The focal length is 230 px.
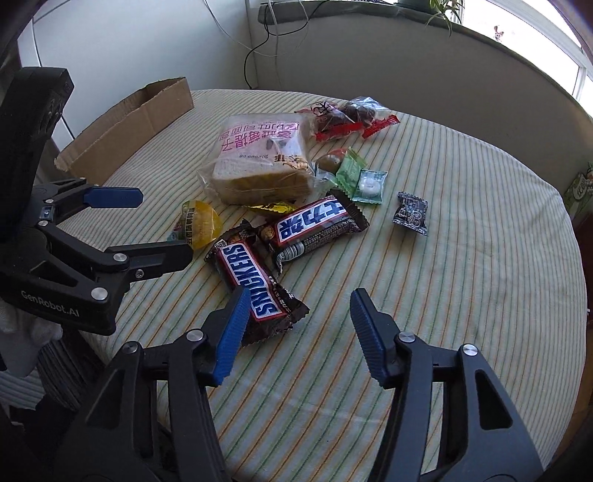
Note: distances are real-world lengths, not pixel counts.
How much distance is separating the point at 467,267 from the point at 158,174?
12.53 inches

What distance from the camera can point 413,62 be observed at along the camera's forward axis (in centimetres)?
40.0

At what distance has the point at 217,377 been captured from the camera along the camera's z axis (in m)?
0.062

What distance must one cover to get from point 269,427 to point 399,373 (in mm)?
84

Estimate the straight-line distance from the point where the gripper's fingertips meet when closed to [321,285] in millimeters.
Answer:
19

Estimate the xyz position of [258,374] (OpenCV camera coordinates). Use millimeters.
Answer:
(-22, 80, 112)

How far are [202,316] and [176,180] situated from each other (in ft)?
0.509

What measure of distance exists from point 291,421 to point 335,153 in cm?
21.1

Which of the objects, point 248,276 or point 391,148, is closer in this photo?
point 248,276

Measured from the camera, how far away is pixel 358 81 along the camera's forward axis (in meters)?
0.512

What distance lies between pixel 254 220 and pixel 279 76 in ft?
2.081

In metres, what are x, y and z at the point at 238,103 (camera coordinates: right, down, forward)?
(-0.093, -0.209, 0.316)

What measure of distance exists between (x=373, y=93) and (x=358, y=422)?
0.678 m

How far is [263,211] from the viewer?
0.532ft

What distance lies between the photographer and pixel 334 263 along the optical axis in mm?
150

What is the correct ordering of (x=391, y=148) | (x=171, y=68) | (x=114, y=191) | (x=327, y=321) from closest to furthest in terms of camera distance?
(x=327, y=321) < (x=114, y=191) < (x=391, y=148) < (x=171, y=68)

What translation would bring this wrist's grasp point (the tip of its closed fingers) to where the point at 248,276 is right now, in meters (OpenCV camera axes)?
(-0.029, -0.012, 0.000)

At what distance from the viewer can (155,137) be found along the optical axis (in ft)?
0.947

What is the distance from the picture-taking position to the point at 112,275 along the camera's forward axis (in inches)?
2.89

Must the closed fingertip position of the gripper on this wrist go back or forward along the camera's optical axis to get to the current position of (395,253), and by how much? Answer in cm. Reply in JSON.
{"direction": "forward", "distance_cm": 2.1}

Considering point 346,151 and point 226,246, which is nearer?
point 226,246

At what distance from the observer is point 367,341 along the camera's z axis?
8.5 cm

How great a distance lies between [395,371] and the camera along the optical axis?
2.44 inches

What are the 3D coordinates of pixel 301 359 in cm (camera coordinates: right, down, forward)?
(0.2, 7.1, 11.6)

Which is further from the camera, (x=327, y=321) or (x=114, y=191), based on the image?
(x=114, y=191)

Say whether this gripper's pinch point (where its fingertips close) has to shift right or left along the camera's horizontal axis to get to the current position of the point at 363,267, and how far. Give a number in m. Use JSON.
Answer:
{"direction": "right", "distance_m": 0.043}

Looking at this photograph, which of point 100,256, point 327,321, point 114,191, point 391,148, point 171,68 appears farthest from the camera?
point 171,68
